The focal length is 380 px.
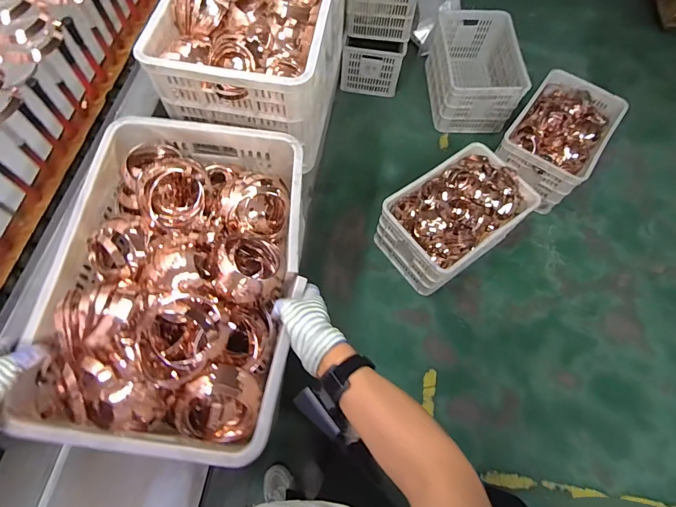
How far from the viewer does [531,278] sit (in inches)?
66.38

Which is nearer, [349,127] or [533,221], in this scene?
[533,221]

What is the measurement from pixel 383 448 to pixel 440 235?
3.523 feet

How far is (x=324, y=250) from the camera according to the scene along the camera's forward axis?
1635mm

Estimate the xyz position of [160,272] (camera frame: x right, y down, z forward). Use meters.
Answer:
(-0.279, 0.030, 0.591)

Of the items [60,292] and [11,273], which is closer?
[60,292]

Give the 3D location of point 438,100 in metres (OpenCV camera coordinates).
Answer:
(0.508, -0.773, 1.943)

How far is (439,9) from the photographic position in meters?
1.943

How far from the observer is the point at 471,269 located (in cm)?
171.8

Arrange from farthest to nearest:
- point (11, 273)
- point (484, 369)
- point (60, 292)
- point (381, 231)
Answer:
point (381, 231) > point (484, 369) > point (11, 273) > point (60, 292)

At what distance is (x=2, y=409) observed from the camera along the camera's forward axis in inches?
19.85

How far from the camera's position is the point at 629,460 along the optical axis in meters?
1.366

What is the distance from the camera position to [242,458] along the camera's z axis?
0.491m

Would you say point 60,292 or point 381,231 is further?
point 381,231

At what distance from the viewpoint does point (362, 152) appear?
1.933 metres

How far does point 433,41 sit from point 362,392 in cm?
205.3

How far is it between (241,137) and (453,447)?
591mm

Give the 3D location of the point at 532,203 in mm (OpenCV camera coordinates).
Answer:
(762, -196, 1524)

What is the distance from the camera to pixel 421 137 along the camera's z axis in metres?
1.962

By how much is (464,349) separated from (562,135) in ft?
3.360

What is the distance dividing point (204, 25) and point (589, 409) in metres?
1.748

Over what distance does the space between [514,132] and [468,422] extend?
1.245m

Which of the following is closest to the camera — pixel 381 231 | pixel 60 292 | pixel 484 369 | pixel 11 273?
pixel 60 292
